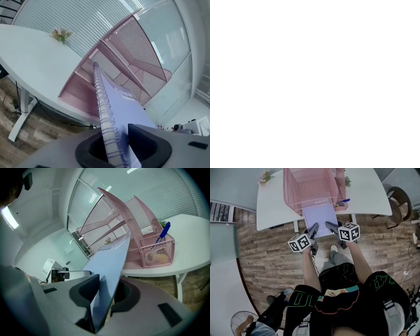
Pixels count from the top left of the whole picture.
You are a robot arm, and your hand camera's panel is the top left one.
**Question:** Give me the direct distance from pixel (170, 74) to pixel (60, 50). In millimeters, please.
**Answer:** Around 586 mm.

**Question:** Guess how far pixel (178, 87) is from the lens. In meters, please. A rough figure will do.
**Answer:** Around 1.04 m.

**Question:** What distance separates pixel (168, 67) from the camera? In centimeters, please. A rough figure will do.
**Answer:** Around 84 cm.

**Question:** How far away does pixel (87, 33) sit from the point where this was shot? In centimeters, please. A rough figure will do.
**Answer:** Around 59 cm.

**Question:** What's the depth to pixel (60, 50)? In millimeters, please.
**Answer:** Around 409 mm.

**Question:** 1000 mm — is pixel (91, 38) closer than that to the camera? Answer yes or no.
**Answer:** Yes.

